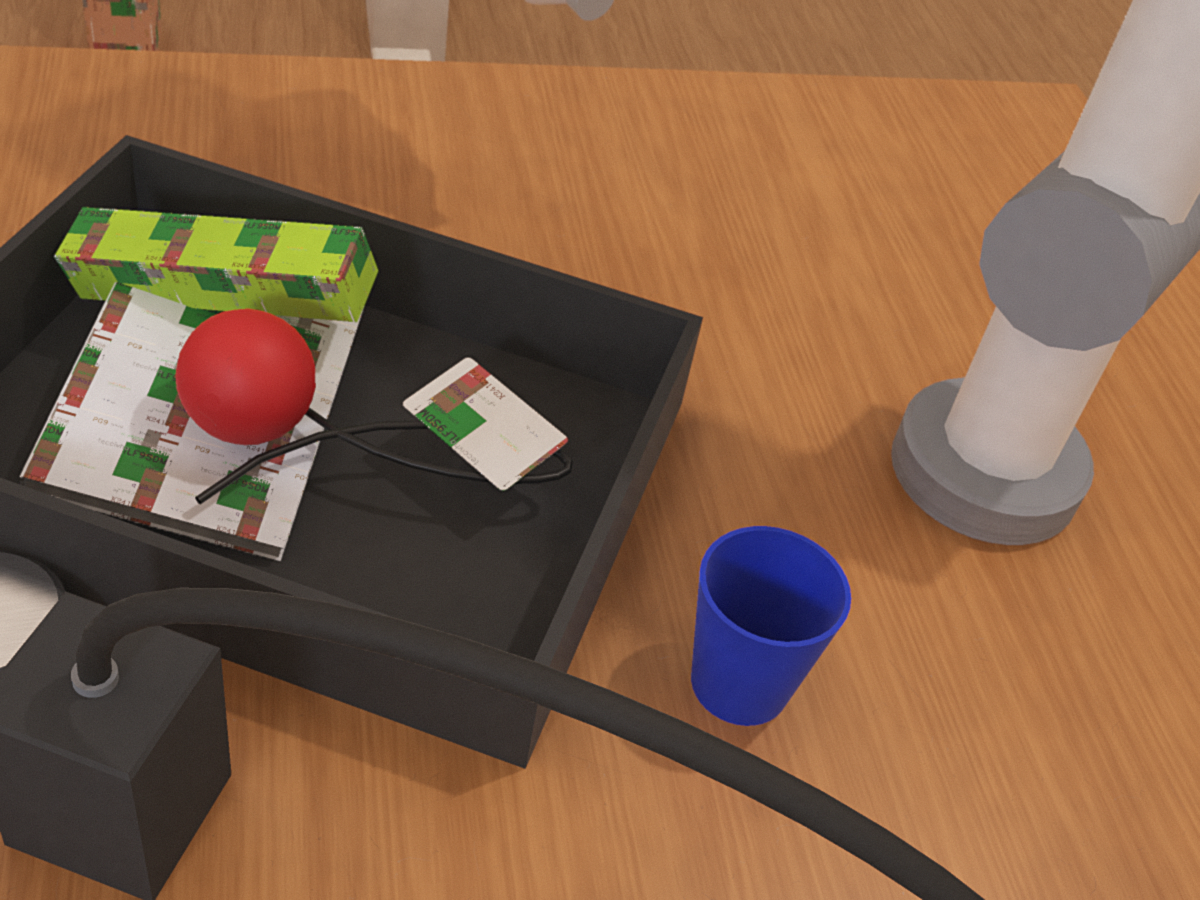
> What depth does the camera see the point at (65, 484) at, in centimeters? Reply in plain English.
I'd say 75.1cm.
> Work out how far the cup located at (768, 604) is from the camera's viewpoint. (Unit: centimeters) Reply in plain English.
The camera is 76.3cm from the cup located at (768, 604).
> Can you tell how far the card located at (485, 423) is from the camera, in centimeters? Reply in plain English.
Approximately 81.4cm.
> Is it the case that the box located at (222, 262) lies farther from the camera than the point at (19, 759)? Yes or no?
Yes
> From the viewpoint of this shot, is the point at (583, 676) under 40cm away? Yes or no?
No
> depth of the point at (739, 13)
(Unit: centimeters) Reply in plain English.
It's 308.6cm away.
